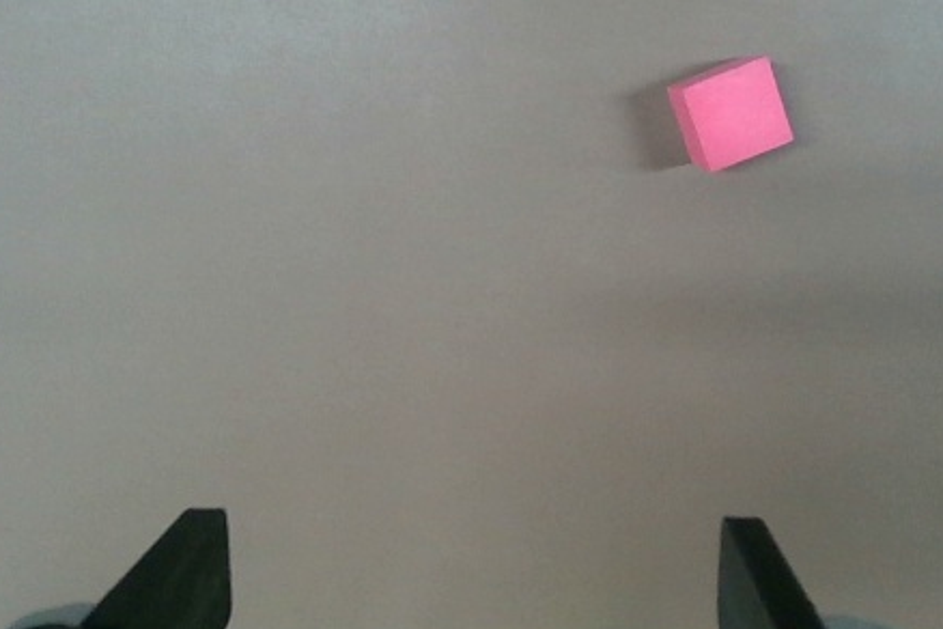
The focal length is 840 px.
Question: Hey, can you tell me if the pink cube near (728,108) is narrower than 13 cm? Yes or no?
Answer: Yes

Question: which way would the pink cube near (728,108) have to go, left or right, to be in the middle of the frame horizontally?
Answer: Left

